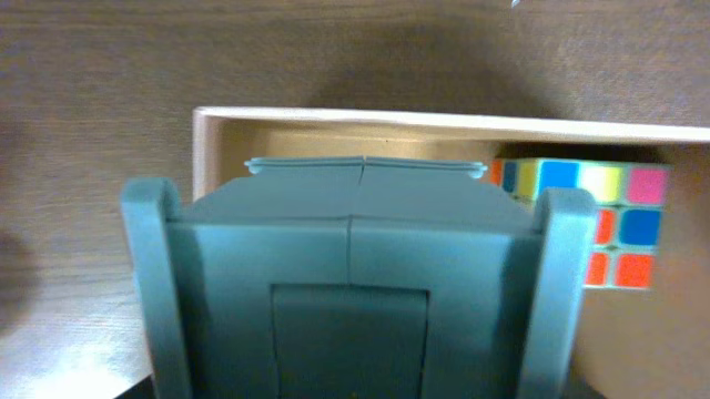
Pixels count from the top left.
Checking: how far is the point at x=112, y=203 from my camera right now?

Approximately 22.3 centimetres.

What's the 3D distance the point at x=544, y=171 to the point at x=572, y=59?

I'd say 9.5 centimetres.

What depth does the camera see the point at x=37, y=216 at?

The camera is 22.6 centimetres from the point at x=37, y=216.

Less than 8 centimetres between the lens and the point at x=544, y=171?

no

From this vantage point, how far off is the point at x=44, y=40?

Its depth is about 21.3 centimetres.

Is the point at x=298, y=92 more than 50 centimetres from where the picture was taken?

no

